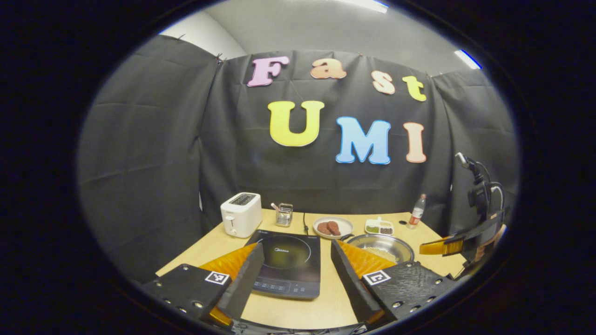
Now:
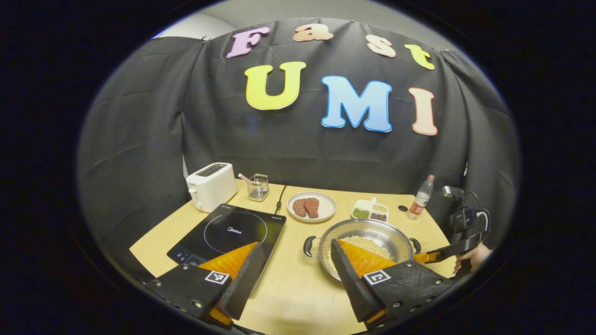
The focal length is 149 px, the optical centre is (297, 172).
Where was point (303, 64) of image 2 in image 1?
[322, 104]
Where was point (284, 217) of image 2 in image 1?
[318, 237]
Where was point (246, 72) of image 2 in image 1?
[269, 106]
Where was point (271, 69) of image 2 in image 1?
[293, 106]
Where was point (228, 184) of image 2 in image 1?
[258, 213]
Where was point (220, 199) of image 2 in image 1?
[253, 226]
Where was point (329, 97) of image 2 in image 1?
[342, 137]
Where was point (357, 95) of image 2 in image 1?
[364, 134]
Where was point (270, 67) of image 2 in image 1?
[292, 104]
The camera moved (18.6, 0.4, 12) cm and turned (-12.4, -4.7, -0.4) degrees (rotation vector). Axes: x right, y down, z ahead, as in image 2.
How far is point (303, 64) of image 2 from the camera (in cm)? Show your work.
Same point in image 1: (322, 104)
Lens distortion: too large to triangulate
Estimated depth ≈ 58.5 cm
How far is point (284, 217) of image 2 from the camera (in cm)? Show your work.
Same point in image 1: (318, 237)
Lens distortion: too large to triangulate
Estimated depth ≈ 50.8 cm
